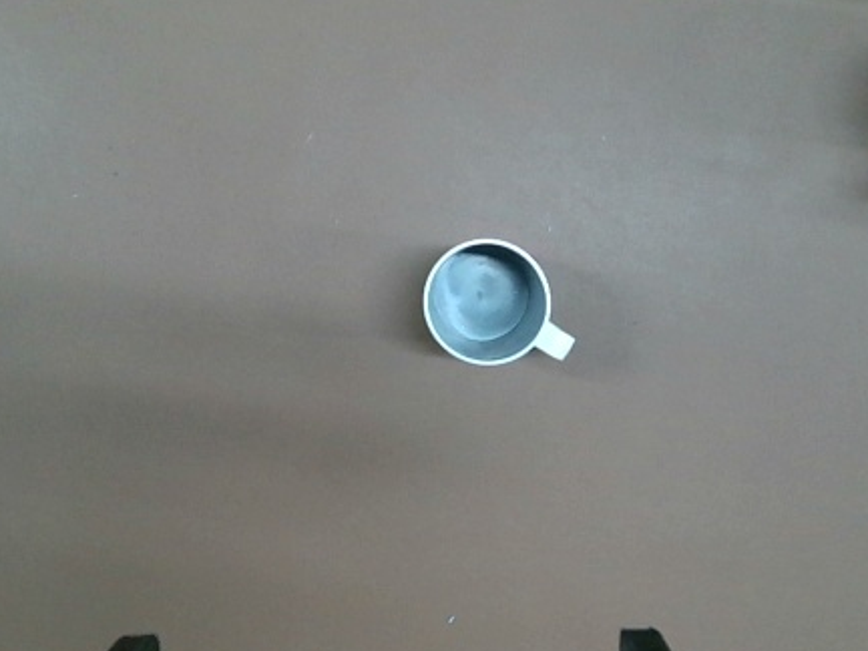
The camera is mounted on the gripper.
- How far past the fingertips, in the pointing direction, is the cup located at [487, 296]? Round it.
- About 17 inches, forward only.
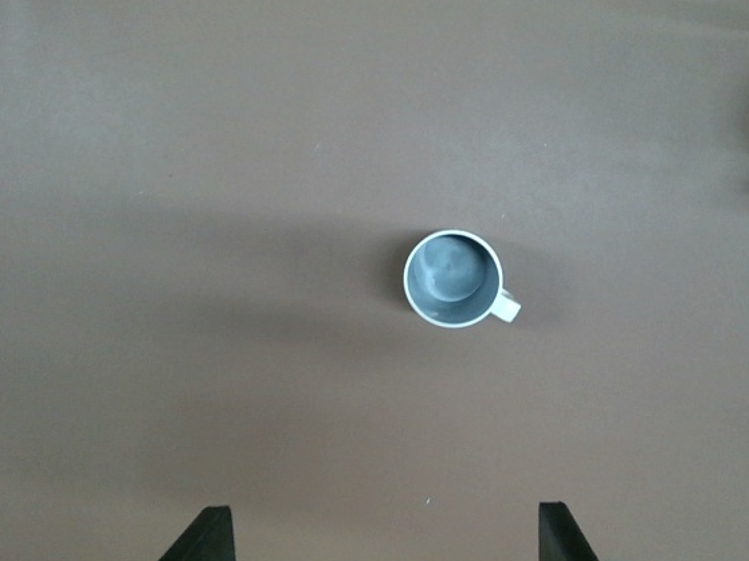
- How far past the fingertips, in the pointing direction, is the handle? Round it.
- About 13 inches, forward only.
